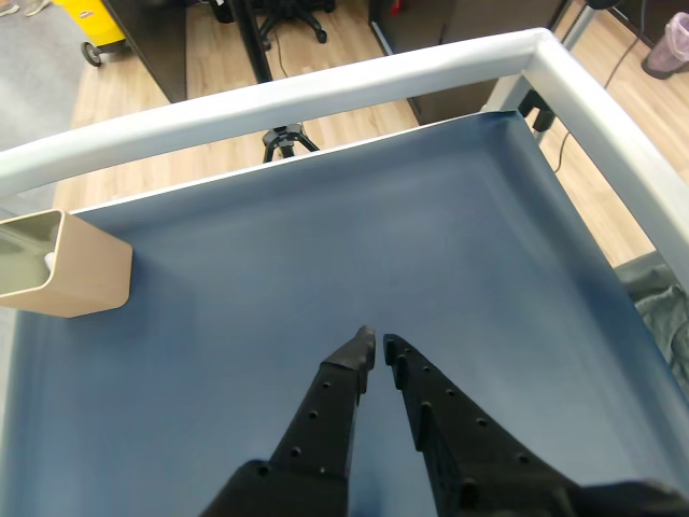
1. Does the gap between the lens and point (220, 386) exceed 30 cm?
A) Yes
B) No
B) No
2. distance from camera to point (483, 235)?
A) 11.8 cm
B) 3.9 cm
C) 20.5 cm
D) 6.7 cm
C) 20.5 cm
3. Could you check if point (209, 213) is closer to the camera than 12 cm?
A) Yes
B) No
B) No
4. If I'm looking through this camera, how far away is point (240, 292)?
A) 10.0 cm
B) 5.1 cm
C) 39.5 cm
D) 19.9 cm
D) 19.9 cm
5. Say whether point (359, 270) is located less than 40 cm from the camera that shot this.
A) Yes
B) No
A) Yes
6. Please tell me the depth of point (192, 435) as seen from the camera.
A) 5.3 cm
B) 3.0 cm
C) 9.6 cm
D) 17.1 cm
D) 17.1 cm
